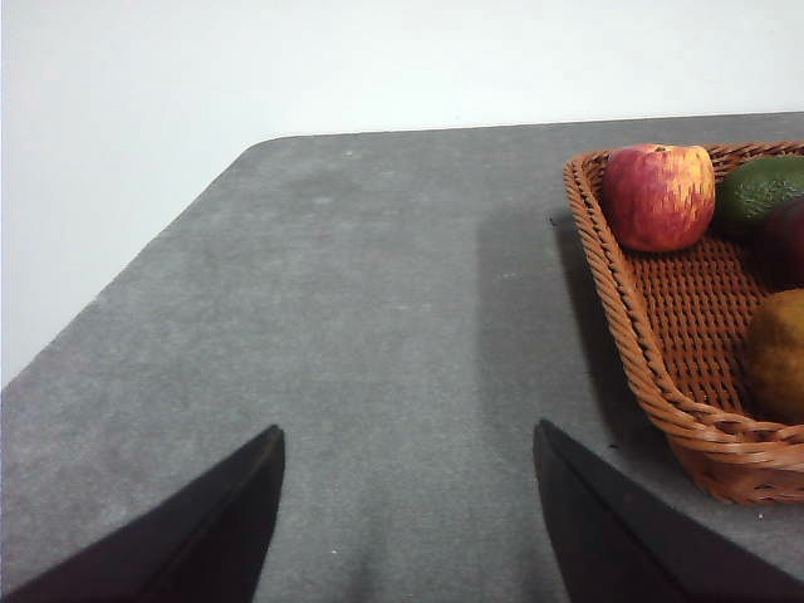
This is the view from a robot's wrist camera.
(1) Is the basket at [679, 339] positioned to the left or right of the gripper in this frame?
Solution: right
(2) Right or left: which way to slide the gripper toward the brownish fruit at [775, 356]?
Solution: right
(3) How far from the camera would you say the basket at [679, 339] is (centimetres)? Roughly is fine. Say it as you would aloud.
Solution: thirty-one centimetres
